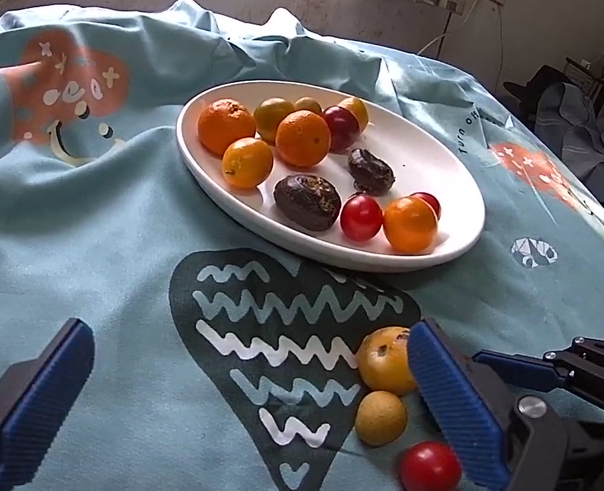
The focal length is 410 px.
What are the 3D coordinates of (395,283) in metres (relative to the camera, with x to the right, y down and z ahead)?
(0.062, 0.026, 0.265)

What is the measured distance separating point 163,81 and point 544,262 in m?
0.40

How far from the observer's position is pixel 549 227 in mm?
365

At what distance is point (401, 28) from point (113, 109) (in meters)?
1.07

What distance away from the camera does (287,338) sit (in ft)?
0.71

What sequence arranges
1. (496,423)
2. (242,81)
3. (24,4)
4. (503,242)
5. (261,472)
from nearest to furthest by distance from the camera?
(496,423)
(261,472)
(503,242)
(242,81)
(24,4)

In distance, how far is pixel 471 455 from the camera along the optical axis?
0.252 feet

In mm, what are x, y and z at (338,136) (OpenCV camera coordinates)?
(34, -95, 348)

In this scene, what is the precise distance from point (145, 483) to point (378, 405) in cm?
10.9

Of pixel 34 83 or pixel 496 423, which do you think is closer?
pixel 496 423

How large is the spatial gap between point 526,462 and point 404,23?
1278 mm

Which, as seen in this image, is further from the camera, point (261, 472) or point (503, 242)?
point (503, 242)

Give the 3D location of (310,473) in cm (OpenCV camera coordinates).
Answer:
(0.7, 10.4, 16.5)

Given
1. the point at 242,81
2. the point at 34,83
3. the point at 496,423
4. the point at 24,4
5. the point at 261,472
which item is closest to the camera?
the point at 496,423

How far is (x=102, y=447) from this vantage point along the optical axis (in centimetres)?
14.2

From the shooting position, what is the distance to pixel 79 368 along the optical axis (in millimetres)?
97

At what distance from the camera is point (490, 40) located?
1.15 metres

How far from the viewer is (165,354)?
0.606ft

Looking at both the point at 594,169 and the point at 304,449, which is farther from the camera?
the point at 594,169

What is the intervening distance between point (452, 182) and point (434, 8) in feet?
3.33

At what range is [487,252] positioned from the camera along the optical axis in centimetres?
31.4

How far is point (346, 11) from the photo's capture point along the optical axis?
103.1 centimetres

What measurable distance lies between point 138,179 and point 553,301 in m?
0.34
